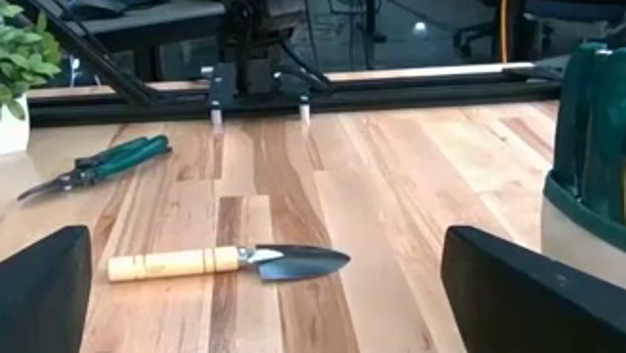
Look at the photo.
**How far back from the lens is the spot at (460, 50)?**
3.959 m

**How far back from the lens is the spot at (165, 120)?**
0.740 m

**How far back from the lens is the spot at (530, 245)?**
0.479 m

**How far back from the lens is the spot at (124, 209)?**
0.529 m

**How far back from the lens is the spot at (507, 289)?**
0.093 m

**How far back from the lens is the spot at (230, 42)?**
0.731 m

